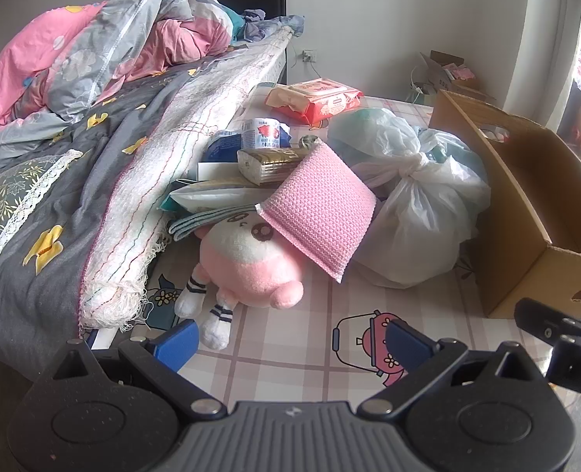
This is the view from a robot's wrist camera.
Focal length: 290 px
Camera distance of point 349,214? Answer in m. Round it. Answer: 0.25 m
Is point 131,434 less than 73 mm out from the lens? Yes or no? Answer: Yes
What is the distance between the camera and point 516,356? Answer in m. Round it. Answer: 0.08 m
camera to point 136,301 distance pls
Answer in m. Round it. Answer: 0.22 m
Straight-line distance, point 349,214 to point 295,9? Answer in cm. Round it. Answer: 197 cm
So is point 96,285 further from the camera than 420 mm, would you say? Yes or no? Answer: No
